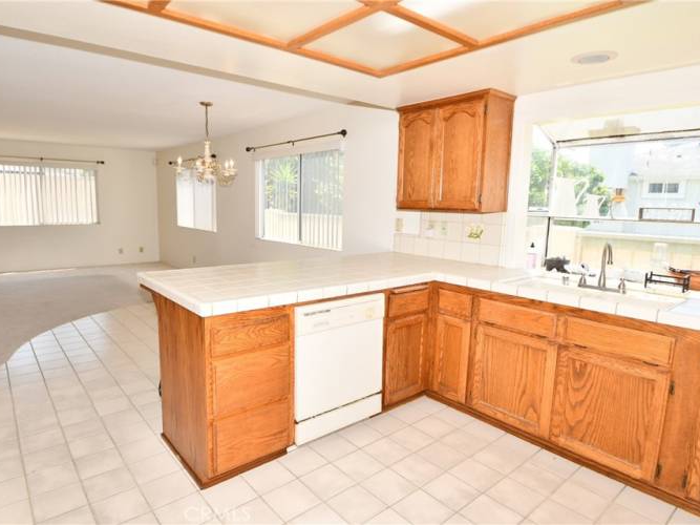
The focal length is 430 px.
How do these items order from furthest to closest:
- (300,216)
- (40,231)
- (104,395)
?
(40,231) → (300,216) → (104,395)

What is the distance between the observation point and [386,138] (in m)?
3.82

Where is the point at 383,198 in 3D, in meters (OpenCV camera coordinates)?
(0.30, -0.57, 3.93)

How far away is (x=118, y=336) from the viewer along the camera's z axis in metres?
4.13

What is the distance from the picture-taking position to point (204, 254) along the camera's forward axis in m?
7.18

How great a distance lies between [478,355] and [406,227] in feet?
4.56

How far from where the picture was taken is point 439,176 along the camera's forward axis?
10.4 ft

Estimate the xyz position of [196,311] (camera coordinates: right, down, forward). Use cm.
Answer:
(-67, 21, 187)

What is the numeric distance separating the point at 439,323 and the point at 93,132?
19.4 ft

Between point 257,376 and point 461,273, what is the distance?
4.73ft

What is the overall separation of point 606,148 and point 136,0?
3667 mm

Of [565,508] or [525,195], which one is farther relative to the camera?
[525,195]

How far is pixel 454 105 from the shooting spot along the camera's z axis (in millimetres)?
3010

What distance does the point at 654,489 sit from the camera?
2.09 meters

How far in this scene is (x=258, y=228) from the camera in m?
5.70

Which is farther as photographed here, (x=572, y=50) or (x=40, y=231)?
(x=40, y=231)

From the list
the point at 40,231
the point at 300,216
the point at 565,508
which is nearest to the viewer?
the point at 565,508

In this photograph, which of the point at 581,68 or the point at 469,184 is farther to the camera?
the point at 469,184

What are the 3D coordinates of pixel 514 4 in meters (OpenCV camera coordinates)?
(0.67, -1.04, 1.77)

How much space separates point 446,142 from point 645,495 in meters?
2.31

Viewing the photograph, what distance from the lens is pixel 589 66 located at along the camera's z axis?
2352 mm

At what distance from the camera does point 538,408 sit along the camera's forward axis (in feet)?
8.03

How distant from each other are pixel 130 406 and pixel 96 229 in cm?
659
